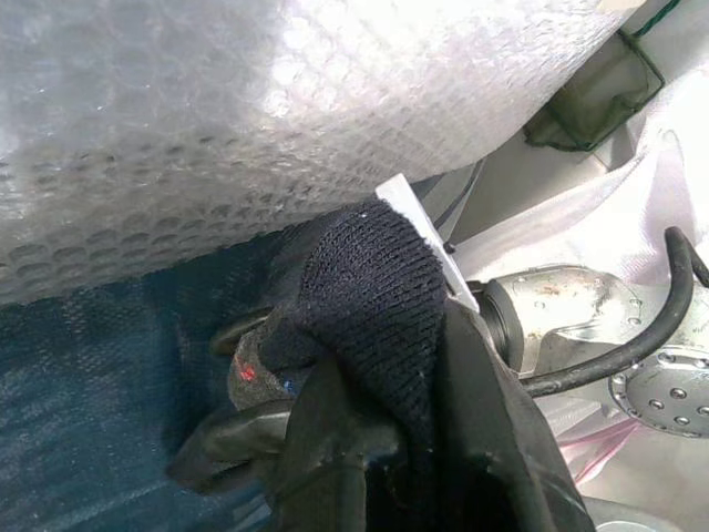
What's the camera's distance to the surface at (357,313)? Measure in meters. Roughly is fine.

The depth is 0.07 meters.

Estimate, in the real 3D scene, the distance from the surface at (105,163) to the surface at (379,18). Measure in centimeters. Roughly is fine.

8 centimeters

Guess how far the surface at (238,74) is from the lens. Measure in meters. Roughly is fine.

Estimated at 0.11 meters.

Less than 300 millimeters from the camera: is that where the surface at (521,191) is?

no

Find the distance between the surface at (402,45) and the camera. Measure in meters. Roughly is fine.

Depth: 0.13 meters.

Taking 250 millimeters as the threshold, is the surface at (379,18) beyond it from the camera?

no

